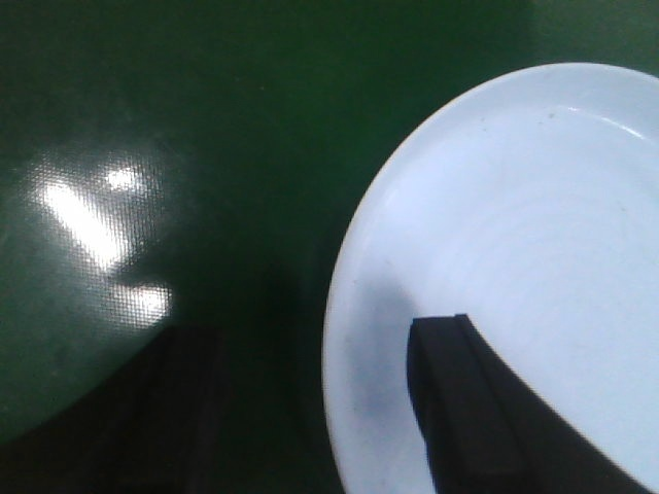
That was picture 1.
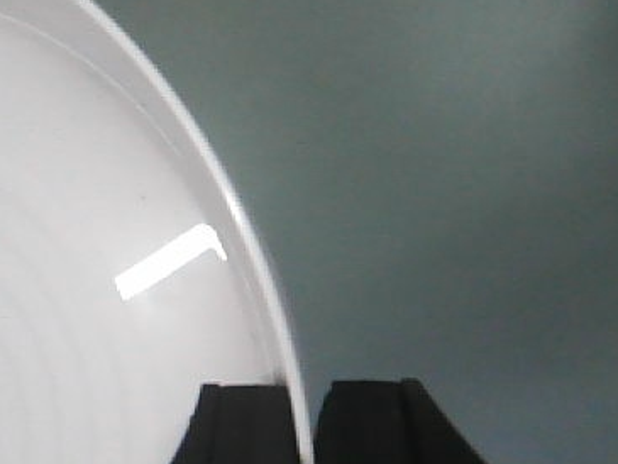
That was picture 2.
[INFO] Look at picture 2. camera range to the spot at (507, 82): 59 in
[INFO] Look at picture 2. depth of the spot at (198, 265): 6 in
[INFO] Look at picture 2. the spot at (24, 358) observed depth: 6 in
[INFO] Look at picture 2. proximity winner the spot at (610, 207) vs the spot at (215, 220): the spot at (215, 220)
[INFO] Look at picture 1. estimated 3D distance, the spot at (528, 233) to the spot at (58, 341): 6 in
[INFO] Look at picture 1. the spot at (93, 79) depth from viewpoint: 6 in
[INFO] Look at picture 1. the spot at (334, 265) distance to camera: 7 in
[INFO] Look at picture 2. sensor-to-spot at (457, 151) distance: 52 in
